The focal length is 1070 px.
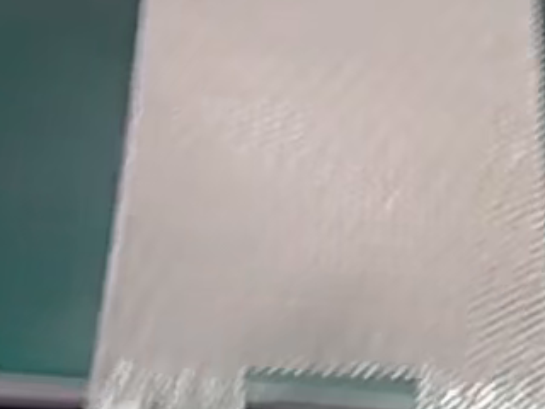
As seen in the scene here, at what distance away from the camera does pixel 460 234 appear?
0.501 m

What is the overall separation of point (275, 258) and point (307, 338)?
1.65 inches

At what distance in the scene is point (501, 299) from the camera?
1.581 ft

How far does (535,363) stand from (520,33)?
0.582 ft

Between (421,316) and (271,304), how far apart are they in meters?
0.068

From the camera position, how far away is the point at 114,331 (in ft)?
1.525

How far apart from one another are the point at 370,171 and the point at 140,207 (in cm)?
11.2

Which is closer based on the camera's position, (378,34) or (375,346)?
(375,346)

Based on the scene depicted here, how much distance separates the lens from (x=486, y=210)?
50.5 cm

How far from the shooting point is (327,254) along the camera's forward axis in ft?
1.639

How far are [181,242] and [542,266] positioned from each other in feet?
0.542

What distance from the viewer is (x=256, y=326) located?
0.479 meters

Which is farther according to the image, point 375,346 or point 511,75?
point 511,75

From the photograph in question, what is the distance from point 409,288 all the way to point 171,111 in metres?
0.142

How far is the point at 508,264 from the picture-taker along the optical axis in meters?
0.490

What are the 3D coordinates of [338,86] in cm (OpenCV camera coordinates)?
(3.3, -6.0, 54.1)

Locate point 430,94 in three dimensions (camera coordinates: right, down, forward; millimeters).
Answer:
(80, -55, 537)

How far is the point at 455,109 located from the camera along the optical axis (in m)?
0.531

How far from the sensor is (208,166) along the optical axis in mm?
511

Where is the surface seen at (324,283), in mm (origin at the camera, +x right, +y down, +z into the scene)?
(24, 36, 492)
